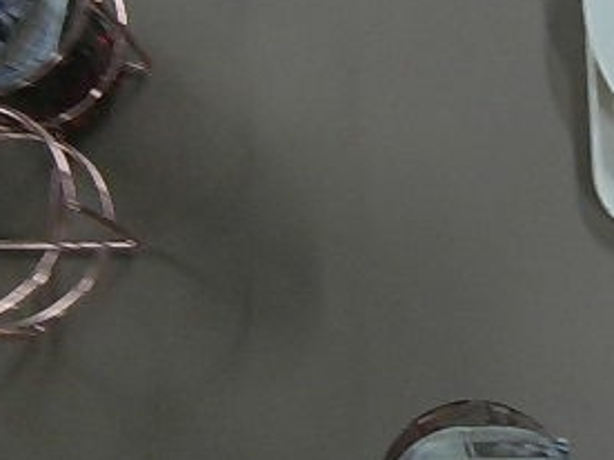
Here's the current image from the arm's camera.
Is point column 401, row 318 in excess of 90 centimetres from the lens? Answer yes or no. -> No
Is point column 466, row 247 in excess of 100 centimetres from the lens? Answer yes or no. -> No
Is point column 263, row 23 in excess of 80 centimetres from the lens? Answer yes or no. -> No
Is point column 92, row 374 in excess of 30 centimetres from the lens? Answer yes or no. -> Yes
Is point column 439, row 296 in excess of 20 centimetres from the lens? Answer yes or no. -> Yes
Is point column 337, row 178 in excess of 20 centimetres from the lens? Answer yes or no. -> Yes
